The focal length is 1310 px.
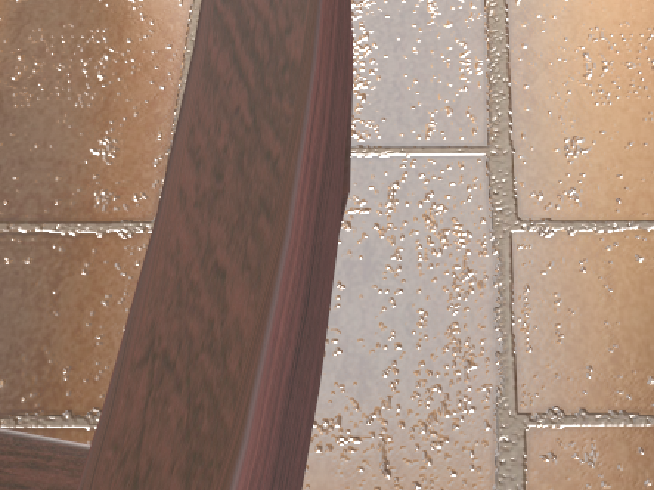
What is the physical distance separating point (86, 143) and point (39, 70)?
16cm

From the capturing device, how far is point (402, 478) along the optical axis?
1.55m

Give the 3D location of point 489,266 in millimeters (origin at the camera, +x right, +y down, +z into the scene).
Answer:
(210, 28, 1689)

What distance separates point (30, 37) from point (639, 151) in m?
0.90

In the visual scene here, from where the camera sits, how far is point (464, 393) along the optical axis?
1600 mm

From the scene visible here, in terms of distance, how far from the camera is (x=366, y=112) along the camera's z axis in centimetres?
183

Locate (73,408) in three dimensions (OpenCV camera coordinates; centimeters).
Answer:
(-30, 19, 164)

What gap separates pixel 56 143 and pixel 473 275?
0.61 m

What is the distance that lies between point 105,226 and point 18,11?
16.6 inches

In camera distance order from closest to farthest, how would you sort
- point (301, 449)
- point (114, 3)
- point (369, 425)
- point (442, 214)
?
point (301, 449)
point (369, 425)
point (442, 214)
point (114, 3)

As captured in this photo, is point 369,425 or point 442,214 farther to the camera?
point 442,214

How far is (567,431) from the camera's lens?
61.5 inches

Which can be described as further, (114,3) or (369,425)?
(114,3)

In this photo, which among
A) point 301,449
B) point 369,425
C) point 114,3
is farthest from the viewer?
point 114,3

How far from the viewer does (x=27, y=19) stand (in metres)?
1.97

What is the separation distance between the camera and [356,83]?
186 cm

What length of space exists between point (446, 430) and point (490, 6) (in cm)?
68

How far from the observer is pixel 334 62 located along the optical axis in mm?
217

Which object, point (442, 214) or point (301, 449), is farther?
point (442, 214)

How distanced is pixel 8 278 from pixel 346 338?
0.45 m

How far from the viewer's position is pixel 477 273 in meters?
1.68

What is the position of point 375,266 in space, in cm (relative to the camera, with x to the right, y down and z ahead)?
(6, 3, 170)

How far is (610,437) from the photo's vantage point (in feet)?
5.10
